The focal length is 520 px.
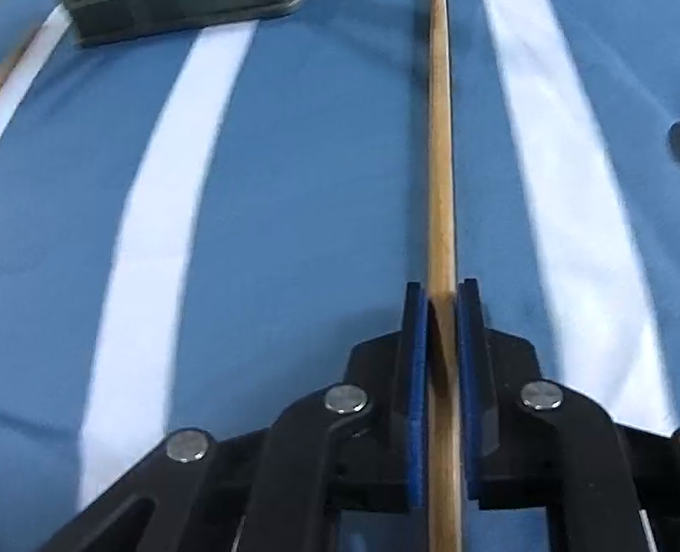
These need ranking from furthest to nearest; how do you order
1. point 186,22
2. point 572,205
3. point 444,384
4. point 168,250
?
point 186,22 > point 168,250 > point 572,205 > point 444,384

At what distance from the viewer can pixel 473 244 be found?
137 millimetres

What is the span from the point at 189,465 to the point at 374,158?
11.4 centimetres

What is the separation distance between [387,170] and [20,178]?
15.7 cm

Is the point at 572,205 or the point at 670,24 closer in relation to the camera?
the point at 572,205

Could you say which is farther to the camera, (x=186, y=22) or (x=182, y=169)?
(x=186, y=22)

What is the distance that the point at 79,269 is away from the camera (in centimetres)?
15.9

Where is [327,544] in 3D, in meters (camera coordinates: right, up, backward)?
(-0.003, -0.035, -0.060)

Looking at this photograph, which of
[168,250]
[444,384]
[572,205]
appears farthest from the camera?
[168,250]

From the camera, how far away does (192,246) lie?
15.4 centimetres

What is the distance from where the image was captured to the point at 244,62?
0.630 feet

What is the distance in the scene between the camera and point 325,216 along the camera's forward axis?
0.493 feet

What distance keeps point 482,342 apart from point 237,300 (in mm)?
76

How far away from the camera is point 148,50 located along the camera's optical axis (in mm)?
210

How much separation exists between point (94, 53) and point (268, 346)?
0.185 m

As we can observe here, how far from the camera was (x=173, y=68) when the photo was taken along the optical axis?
199mm

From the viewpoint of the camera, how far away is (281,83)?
0.594ft

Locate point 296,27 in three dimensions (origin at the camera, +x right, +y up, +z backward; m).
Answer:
(-0.021, 0.102, -0.197)

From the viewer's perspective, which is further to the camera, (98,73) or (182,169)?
(98,73)

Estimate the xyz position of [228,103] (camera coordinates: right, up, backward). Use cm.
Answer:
(-4.3, 6.2, -18.2)

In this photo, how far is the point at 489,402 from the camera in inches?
2.94

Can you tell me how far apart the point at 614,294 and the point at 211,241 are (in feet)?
0.381

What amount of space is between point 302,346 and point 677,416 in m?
0.096
